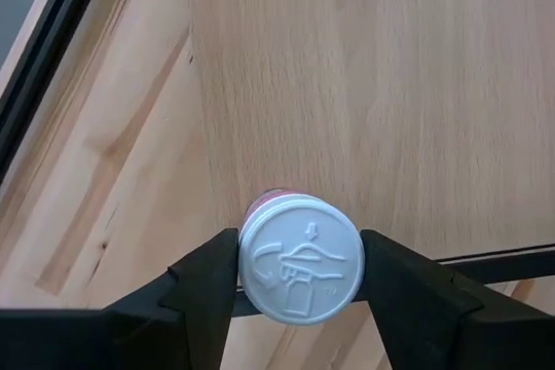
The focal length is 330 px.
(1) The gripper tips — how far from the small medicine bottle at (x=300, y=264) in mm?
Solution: 17 millimeters.
